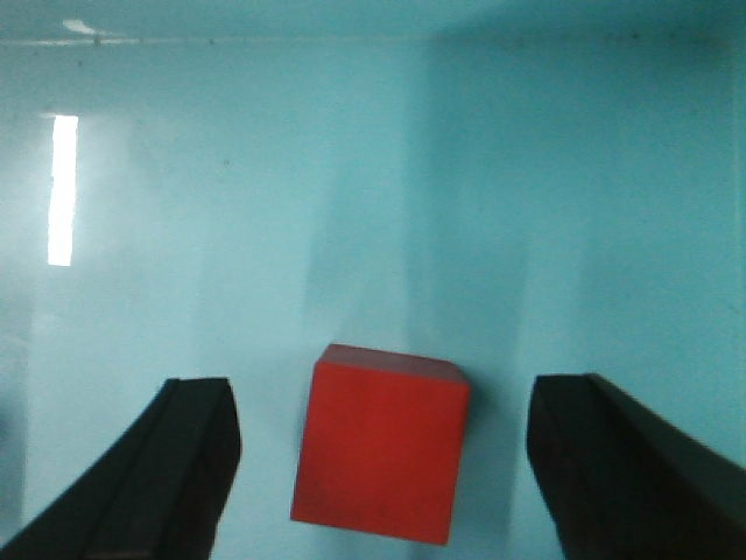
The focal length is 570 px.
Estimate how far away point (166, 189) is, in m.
0.176
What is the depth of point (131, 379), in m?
0.177
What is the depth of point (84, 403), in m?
0.177
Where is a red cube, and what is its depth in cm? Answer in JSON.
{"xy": [382, 450], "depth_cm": 14.1}
